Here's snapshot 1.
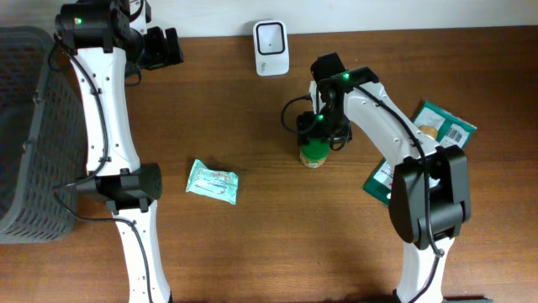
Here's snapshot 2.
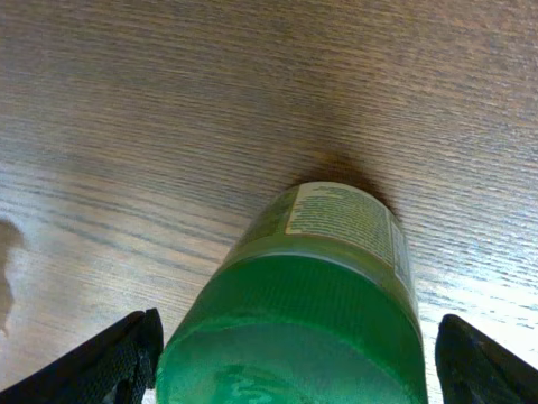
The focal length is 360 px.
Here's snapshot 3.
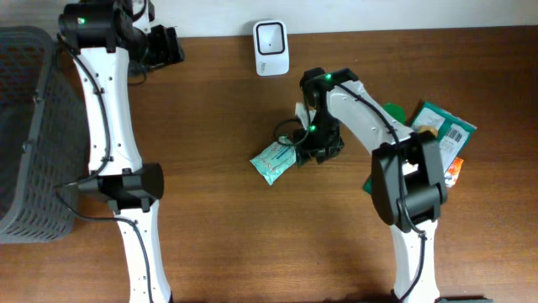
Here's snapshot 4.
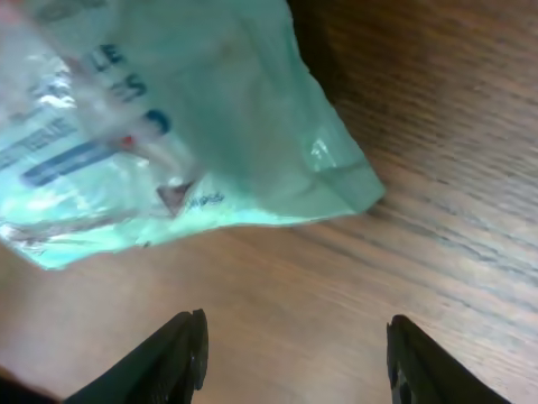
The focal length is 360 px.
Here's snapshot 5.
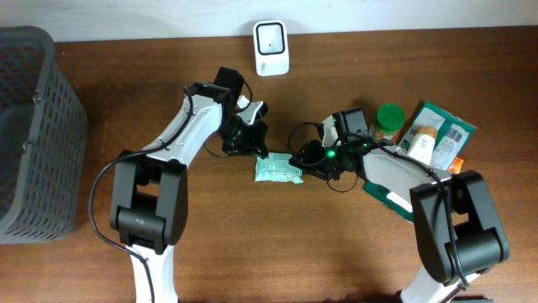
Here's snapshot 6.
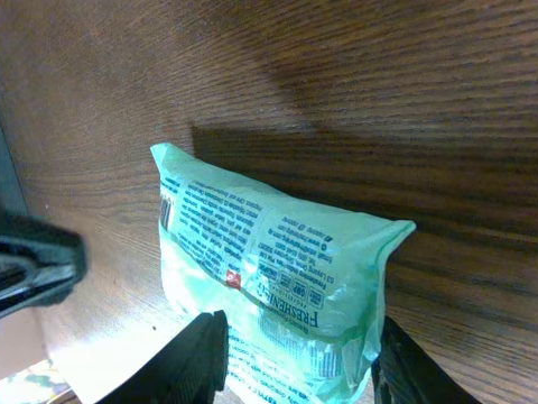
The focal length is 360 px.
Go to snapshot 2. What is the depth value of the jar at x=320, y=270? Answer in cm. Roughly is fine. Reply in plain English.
The distance between the lens and the jar at x=320, y=270 is 8 cm.
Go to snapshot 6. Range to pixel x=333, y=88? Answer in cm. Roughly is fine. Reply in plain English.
The depth of pixel x=333, y=88 is 10 cm.
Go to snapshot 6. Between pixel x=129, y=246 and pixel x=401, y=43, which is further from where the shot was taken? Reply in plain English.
Comparing how far pixel x=401, y=43 and pixel x=129, y=246 are from the camera, the farther is pixel x=129, y=246.
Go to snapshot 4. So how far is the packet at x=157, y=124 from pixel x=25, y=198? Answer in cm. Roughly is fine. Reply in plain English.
Pixel x=25, y=198 lies at a distance from the packet at x=157, y=124 of about 4 cm.
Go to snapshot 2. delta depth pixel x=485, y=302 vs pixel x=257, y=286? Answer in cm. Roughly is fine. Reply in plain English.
The distance from the camera to pixel x=485, y=302 exceeds that to pixel x=257, y=286 by 7 cm.
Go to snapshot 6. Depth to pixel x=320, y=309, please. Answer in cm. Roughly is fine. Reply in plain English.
The camera sees pixel x=320, y=309 at a depth of 8 cm.
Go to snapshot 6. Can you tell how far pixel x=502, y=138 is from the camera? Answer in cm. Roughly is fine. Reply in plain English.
As far as I can tell, pixel x=502, y=138 is 8 cm from the camera.
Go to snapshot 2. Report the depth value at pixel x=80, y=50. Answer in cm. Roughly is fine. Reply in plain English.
The camera sees pixel x=80, y=50 at a depth of 15 cm.
